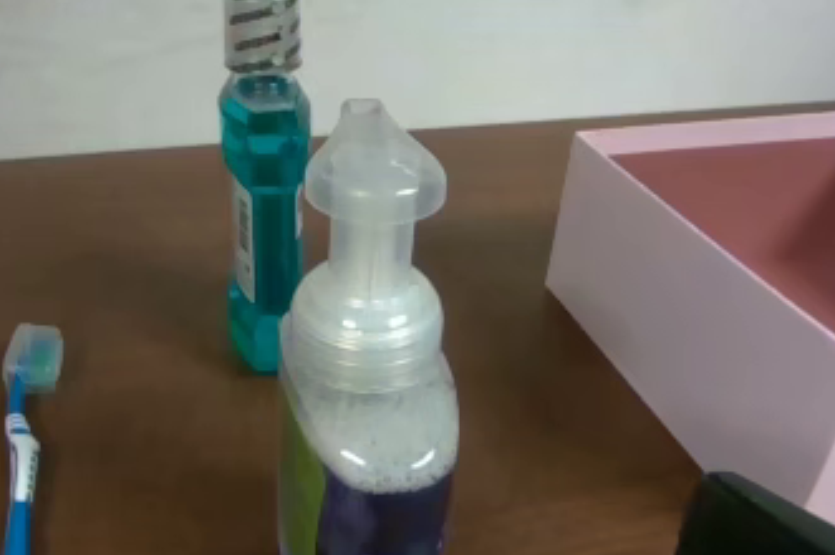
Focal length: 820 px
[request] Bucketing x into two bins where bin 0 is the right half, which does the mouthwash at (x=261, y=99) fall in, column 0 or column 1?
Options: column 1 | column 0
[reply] column 1
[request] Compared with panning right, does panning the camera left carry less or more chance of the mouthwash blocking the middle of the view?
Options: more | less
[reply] more
